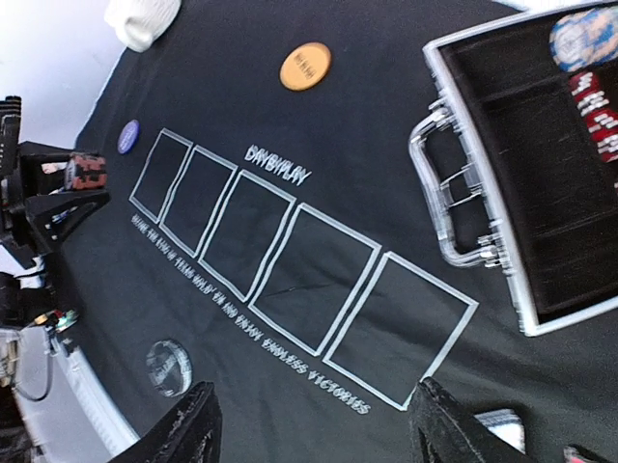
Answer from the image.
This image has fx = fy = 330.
<question>Which is further off, the spot at pixel column 45, row 236 or the spot at pixel column 164, row 181? Answer in a sentence.</question>
<answer>The spot at pixel column 164, row 181 is the more distant one.</answer>
<question>How much distance separates the camera from the spot at pixel column 42, row 104? Answer in a sentence.</question>
<answer>It's roughly 432 mm from the lens.</answer>
<question>What's the camera's distance to the spot at pixel column 445, row 66? Tell me briefly.</question>
<answer>192 mm from the camera.</answer>
<question>If I'm looking through this camera, how far away is the spot at pixel column 534, row 240? Tell me briefly.</question>
<answer>170 mm from the camera.</answer>
<question>Can you tell how far the spot at pixel column 525, row 398 is from the camera? Answer in a sentence.</question>
<answer>It's roughly 166 mm from the lens.</answer>
<question>Please tell me the depth of the spot at pixel column 141, row 427 as seen from the camera. Answer in a sentence.</question>
<answer>It's 317 mm away.</answer>
